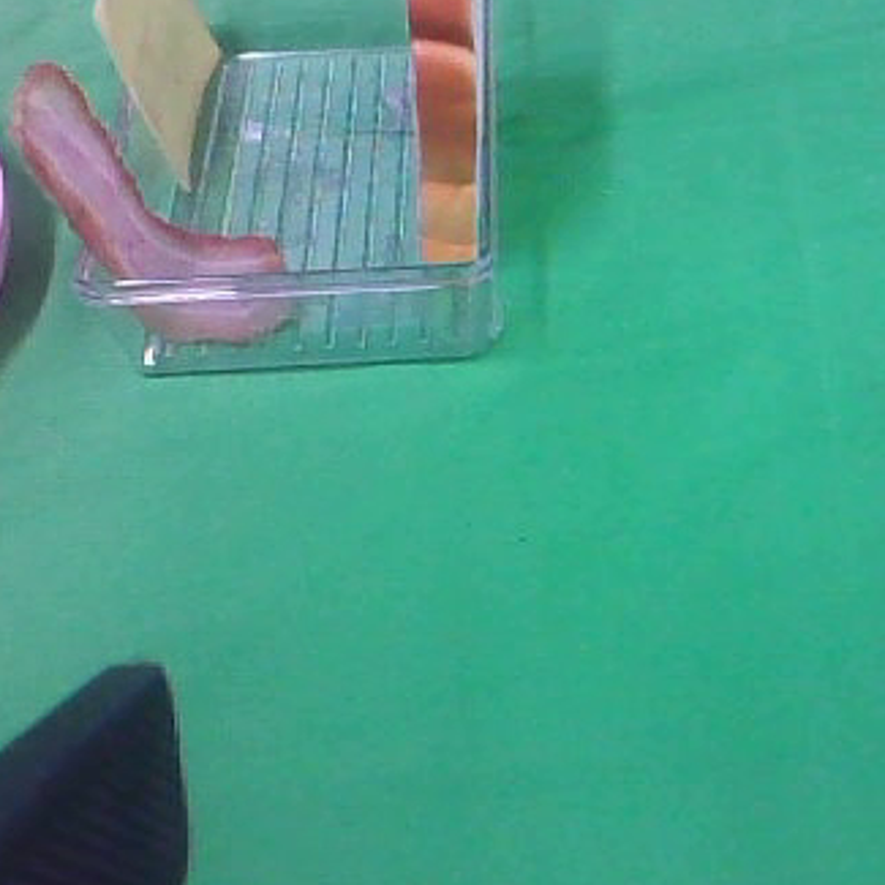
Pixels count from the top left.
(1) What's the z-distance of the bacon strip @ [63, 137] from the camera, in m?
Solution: roughly 0.43 metres
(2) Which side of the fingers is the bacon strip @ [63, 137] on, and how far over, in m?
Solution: left 0.15 metres
